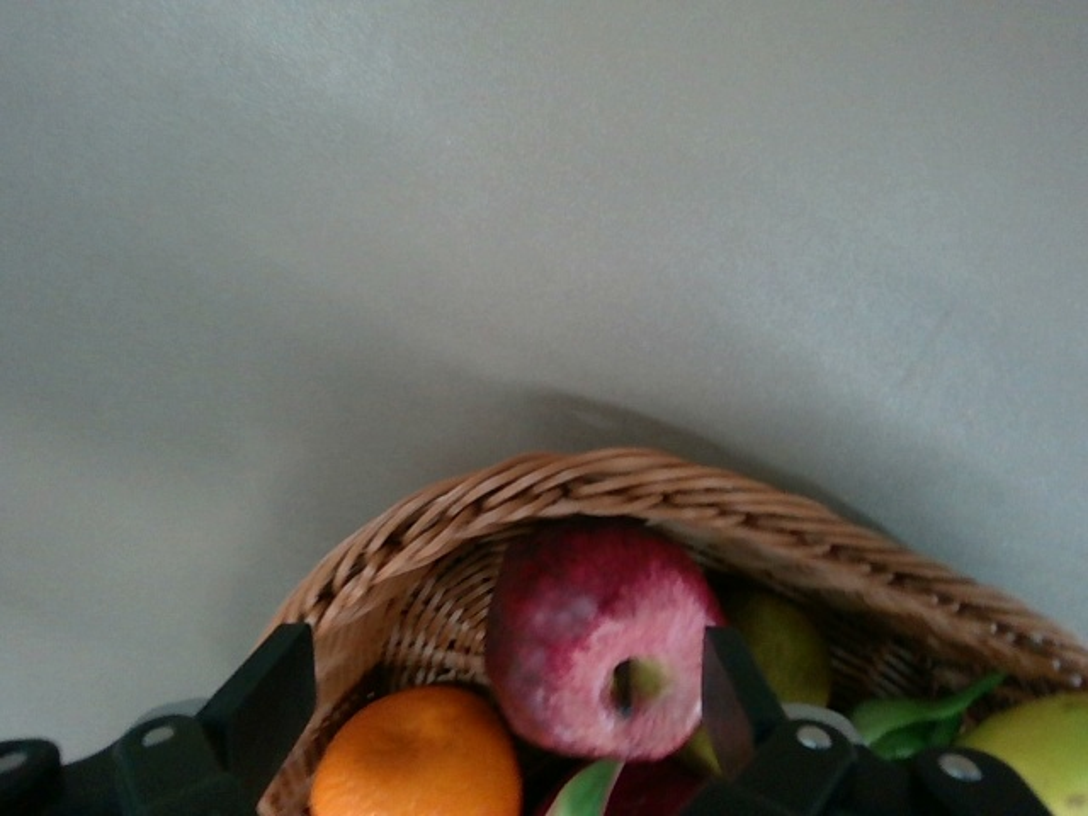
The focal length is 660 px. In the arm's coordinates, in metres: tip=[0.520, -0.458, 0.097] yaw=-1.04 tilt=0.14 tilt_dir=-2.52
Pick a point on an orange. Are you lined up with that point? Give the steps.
Orange: at (417, 755)
Where the gripper would land: (512, 611)
Error right in the image ≈ -0.034 m
Error up in the image ≈ -0.062 m
Image right, in the arm's axes = (cos(yaw), sin(yaw)) = (cos(-1.04), sin(-1.04)) = (0.506, -0.862)
Image up, in the arm's axes = (-sin(yaw), cos(yaw)) = (0.862, 0.506)
Move = error right · image right + error up · image up = -0.034 · (0.506, -0.862) + (-0.062) · (0.862, 0.506) = (-0.071, -0.002) m
New position = tip + move = (0.520, -0.458) + (-0.071, -0.002) = (0.449, -0.460) m
Length of the move = √((-0.071)² + (-0.002)²) = 0.071 m
Lined up (within 0.02 m)? 0.071 ≥ 0.02, so no
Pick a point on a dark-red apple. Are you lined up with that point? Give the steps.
Dark-red apple: at (604, 638)
Where the gripper would land: (512, 611)
Error right in the image ≈ 0.025 m
Error up in the image ≈ -0.002 m
Image right, in the arm's axes = (cos(yaw), sin(yaw)) = (cos(-1.04), sin(-1.04)) = (0.506, -0.862)
Image up, in the arm's axes = (-sin(yaw), cos(yaw)) = (0.862, 0.506)
Move = error right · image right + error up · image up = 0.025 · (0.506, -0.862) + (-0.002) · (0.862, 0.506) = (0.011, -0.023) m
New position = tip + move = (0.520, -0.458) + (0.011, -0.023) = (0.531, -0.481) m
Length of the move = √(0.011² + (-0.023)²) = 0.025 m
Lined up (within 0.02 m)? 0.025 ≥ 0.02, so no
